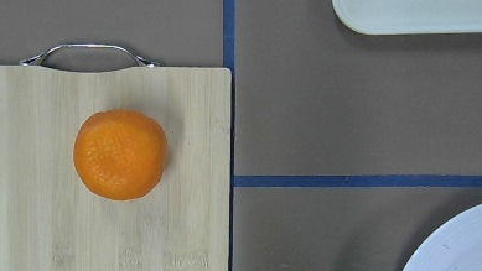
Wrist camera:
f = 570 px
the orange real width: 69 millimeters.
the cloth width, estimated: Not in the image.
